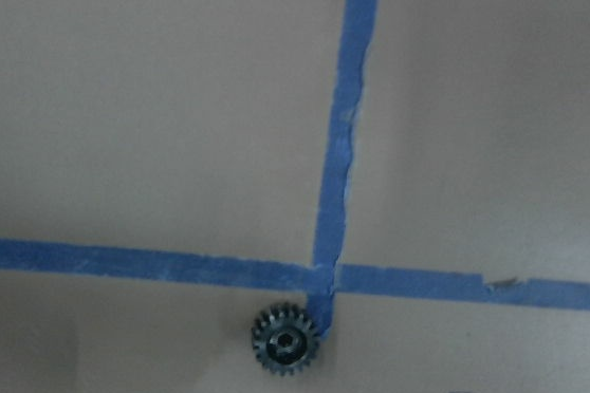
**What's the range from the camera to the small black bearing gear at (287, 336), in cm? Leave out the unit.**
16.0

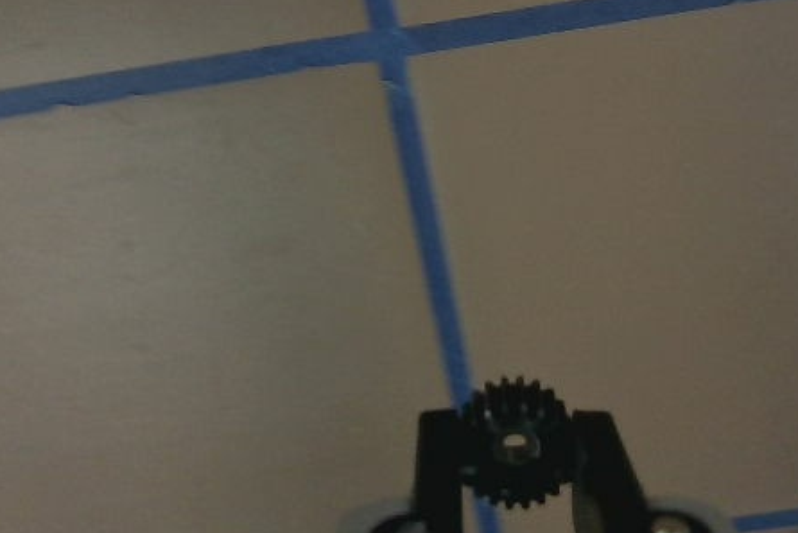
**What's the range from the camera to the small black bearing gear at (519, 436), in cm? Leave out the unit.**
16.4

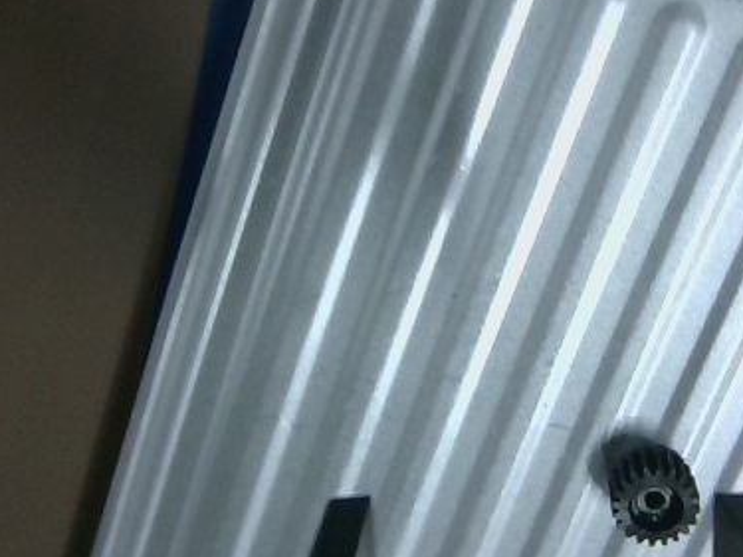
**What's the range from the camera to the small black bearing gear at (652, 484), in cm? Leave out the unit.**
22.4

